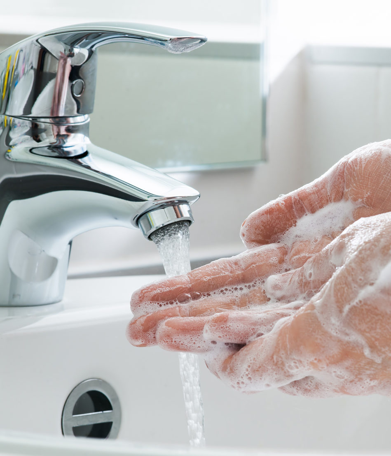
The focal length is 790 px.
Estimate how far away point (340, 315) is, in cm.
27.7
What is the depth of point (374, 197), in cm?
34.2
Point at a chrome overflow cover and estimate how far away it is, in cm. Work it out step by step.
Pixel: (92, 410)
Edge pixels: (71, 435), (111, 386)
Apparent size = √((111 - 71)² + (435 - 386)²) = 63 px
True size ≈ 2.9 cm
Distance from the camera = focal length × true size / apparent size = 790 × 2.9 / 63 = 36.4 cm
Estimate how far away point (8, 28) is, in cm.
44.6
